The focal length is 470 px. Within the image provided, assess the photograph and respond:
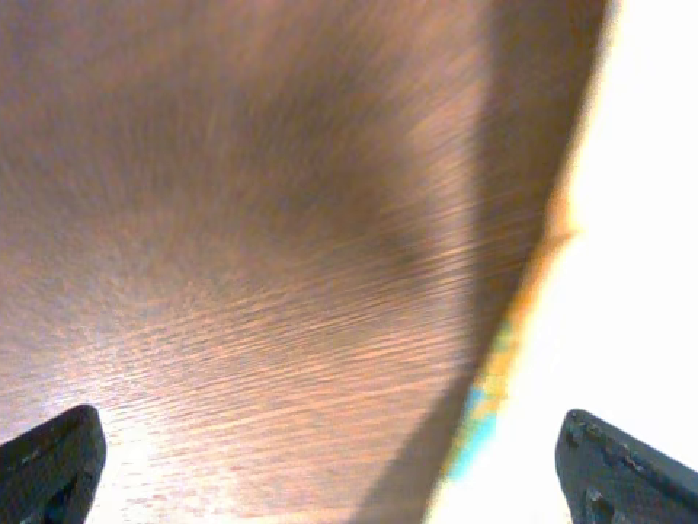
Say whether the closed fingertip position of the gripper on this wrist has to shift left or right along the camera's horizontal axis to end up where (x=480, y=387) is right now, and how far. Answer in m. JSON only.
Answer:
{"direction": "right", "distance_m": 0.043}

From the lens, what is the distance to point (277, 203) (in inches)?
5.23

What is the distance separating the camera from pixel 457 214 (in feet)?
0.418

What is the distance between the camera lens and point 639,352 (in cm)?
13.2

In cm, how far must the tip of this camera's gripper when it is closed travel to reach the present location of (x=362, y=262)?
5.3

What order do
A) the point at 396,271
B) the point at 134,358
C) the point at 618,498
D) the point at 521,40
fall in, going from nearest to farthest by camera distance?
1. the point at 618,498
2. the point at 521,40
3. the point at 396,271
4. the point at 134,358

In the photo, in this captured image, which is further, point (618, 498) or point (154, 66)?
point (154, 66)

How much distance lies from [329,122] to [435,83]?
1.13 inches

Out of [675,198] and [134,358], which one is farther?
[134,358]

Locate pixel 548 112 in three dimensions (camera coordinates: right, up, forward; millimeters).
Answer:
(49, 37, 118)

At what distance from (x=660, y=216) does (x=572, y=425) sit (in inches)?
2.48

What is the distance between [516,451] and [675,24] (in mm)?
120

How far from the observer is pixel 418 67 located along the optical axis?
118mm

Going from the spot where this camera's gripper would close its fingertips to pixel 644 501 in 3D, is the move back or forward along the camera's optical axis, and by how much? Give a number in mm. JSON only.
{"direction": "back", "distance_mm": 23}

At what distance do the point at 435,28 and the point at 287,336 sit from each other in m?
0.094

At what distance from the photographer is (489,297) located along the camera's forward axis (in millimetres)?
133

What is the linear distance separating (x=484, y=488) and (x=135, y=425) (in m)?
0.119

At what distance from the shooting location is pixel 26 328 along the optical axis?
157mm

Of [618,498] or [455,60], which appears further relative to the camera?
[455,60]

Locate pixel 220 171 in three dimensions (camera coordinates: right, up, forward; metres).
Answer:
(-0.037, 0.026, 0.132)

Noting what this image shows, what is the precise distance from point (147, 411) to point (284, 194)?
0.091m

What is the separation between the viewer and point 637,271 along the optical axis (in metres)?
0.126

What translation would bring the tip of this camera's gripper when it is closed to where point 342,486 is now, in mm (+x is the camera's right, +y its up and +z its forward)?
(2, -41, 63)

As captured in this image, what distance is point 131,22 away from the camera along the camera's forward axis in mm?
124

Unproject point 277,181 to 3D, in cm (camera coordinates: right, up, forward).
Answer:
(-2.0, 2.3, 13.1)

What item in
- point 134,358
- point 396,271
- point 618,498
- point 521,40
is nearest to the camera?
point 618,498

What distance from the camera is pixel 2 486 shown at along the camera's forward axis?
0.065m
